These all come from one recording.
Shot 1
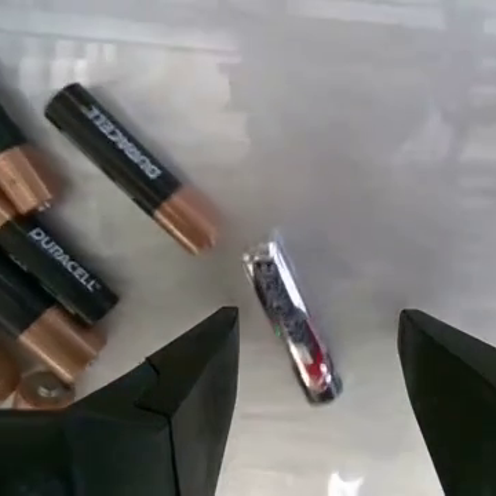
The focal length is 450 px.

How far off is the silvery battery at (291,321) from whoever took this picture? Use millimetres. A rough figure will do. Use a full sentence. The z-distance from the camera to the silvery battery at (291,321) is 108 millimetres.
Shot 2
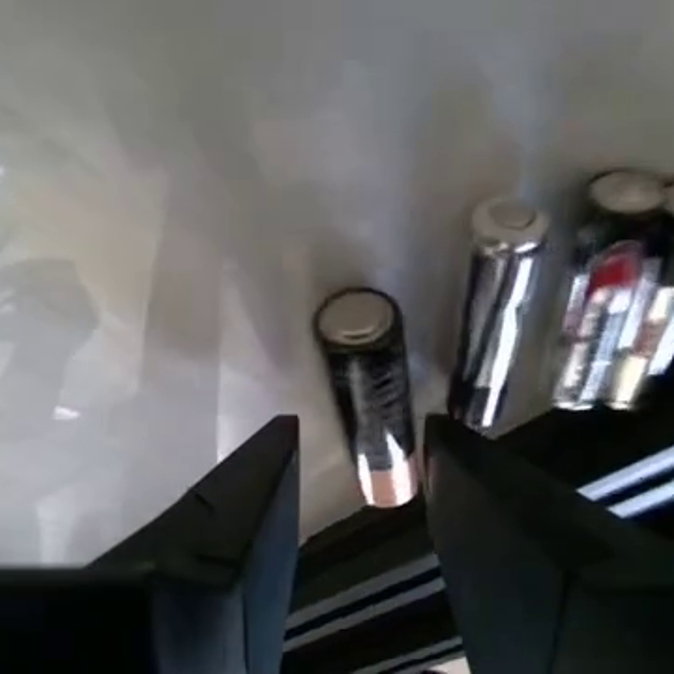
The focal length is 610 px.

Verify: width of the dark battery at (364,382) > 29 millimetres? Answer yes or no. No
